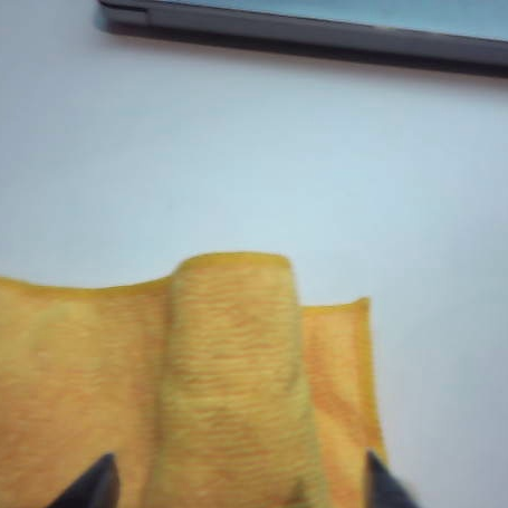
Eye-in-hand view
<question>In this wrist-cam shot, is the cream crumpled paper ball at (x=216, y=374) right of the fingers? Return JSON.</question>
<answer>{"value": null}</answer>
